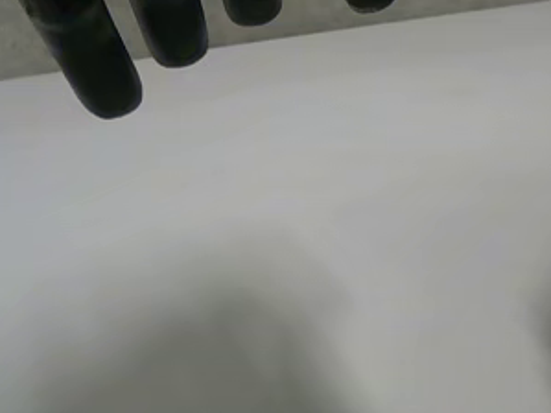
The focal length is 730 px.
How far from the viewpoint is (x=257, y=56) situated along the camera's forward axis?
0.59m

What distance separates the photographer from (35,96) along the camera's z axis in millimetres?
544

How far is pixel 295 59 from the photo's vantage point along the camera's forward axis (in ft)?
1.88

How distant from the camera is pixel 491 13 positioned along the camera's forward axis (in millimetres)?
682

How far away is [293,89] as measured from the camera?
0.50 m

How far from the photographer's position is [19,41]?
595 mm
